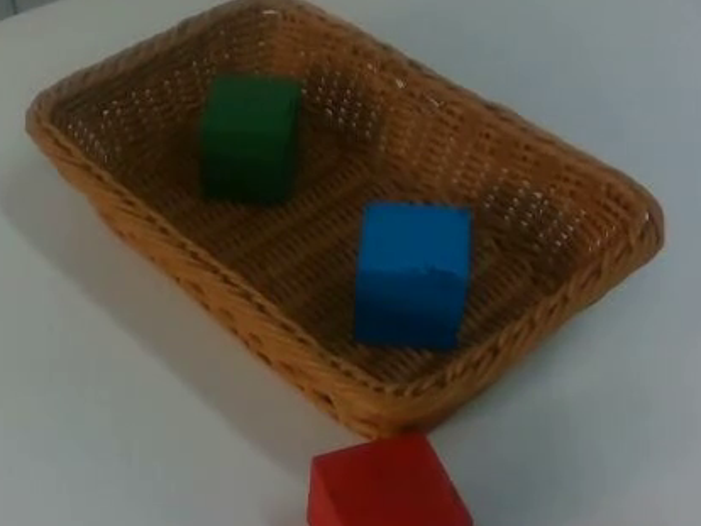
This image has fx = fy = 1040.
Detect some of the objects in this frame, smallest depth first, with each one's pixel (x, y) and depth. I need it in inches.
1. blue cube: [413, 259]; 18.6 in
2. green cube: [248, 132]; 21.3 in

